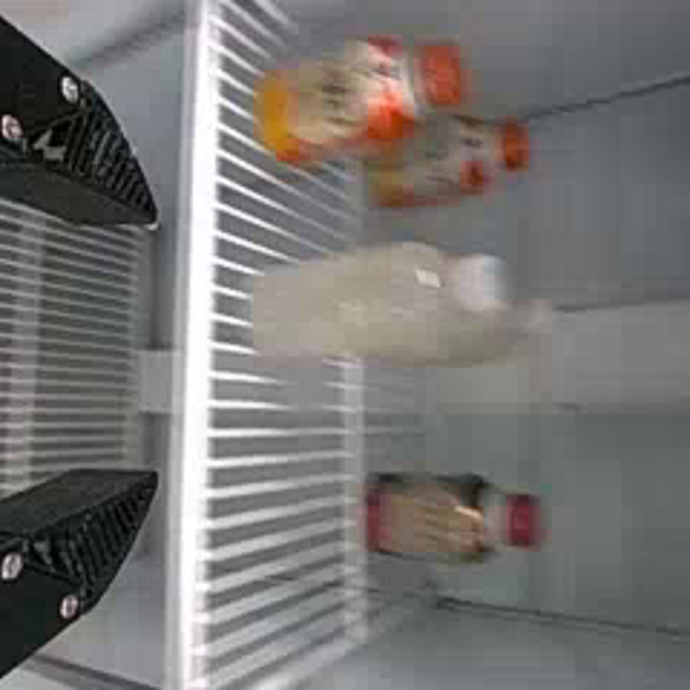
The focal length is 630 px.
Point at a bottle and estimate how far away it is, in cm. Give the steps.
Location: (340, 104)
Edge pixels: (260, 134), (457, 61)
Apparent size = √((457 − 260)² + (134 − 61)²) = 210 px
Physical size ≈ 13.1 cm
Depth = focal length × physical size / apparent size = 630 × 13.1 / 210 = 39.3 cm
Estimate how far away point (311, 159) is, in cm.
41.3
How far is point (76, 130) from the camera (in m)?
0.147
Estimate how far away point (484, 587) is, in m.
0.609
